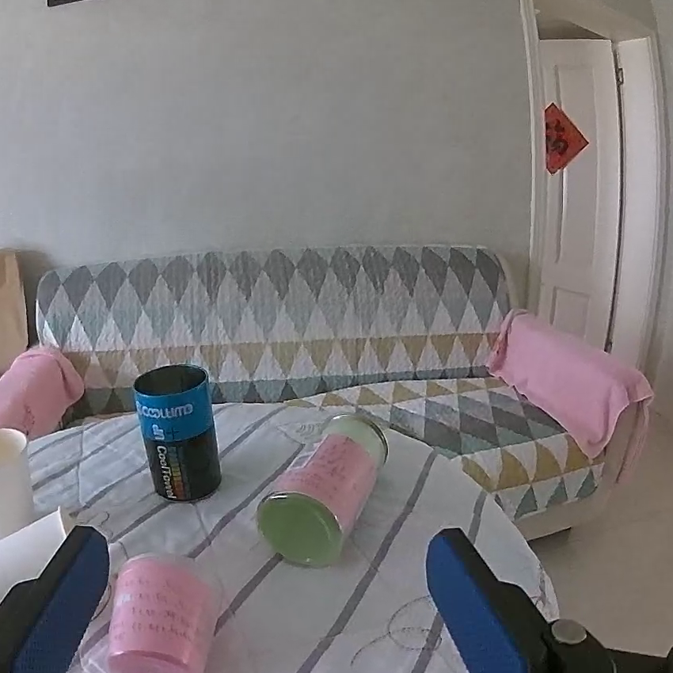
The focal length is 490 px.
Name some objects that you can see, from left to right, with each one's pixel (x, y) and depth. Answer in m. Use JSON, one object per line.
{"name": "blue and black canister", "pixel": [173, 402], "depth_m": 0.383}
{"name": "patterned sofa", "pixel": [402, 337], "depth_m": 1.510}
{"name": "red paper decoration", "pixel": [564, 142], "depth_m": 1.984}
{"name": "white door", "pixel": [577, 266], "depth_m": 2.209}
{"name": "pink towel", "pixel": [586, 389], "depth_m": 1.128}

